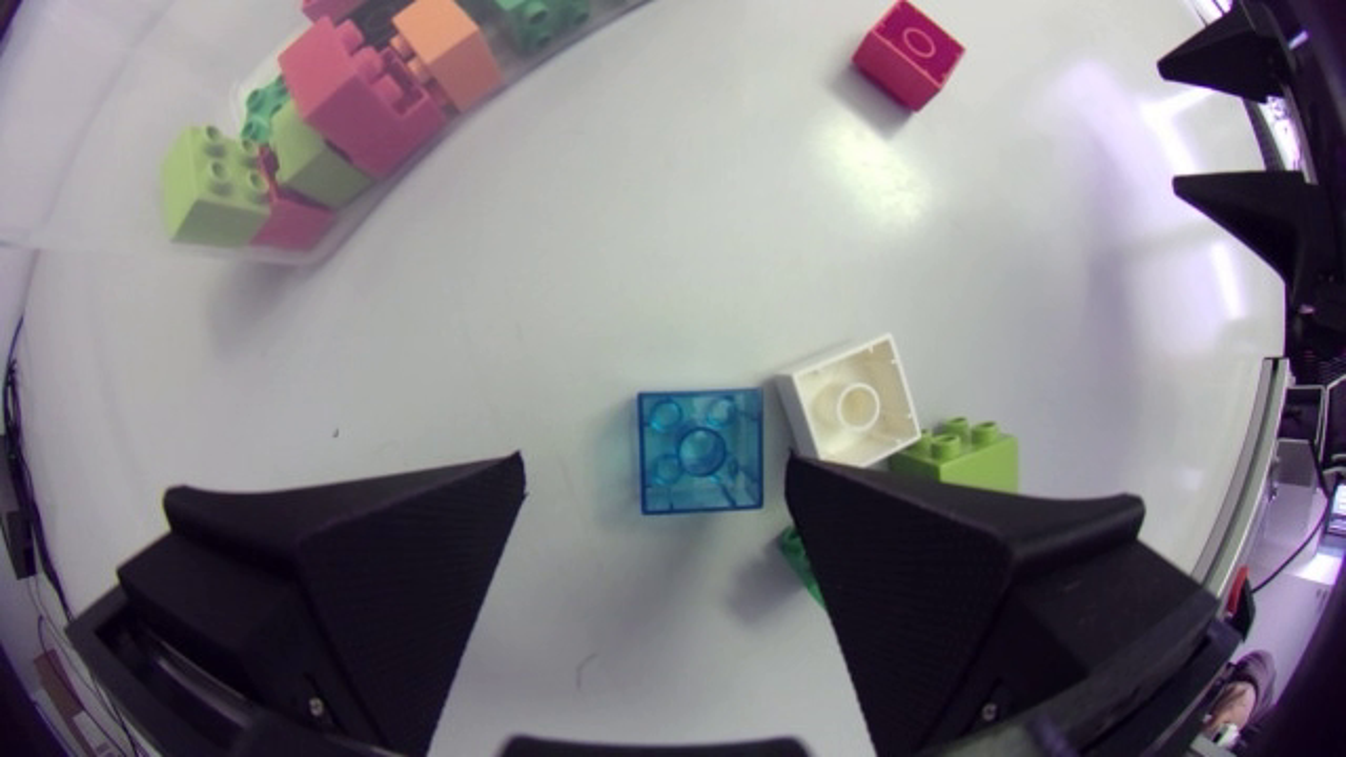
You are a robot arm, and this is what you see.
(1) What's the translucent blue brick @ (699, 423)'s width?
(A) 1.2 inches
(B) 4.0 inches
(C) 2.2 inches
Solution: A
